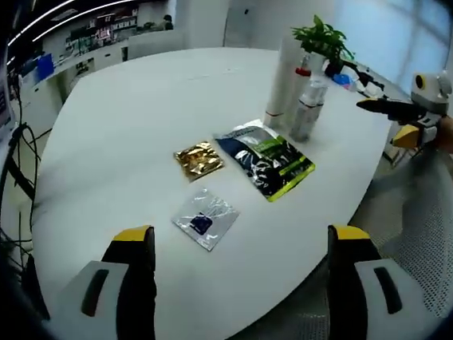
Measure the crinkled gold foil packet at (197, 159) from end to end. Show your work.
Actual span ≈ 6.0 cm
Edges: (182, 168), (215, 151)
Span in pixels = √((215 − 182)² + (168 − 151)²) = 37 px
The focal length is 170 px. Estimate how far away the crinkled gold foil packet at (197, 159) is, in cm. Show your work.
Distance = focal length × actual span ÷ span in pixels = 170 × 6.0 ÷ 37 = 27.6 cm
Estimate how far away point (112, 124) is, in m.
0.299
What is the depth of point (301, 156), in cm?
28.5
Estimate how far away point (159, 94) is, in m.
0.408
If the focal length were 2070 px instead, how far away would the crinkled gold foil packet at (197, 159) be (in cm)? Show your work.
Distance = focal length × actual span ÷ span in pixels = 2070 × 6.0 ÷ 37 = 335.7 cm
